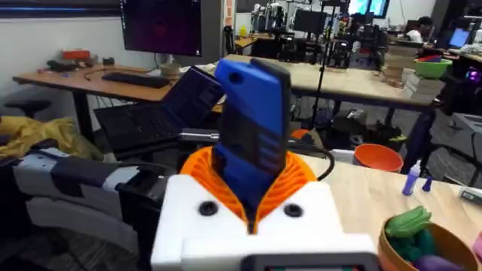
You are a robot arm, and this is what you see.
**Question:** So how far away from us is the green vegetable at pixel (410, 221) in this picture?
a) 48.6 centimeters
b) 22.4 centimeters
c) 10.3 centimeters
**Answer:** a

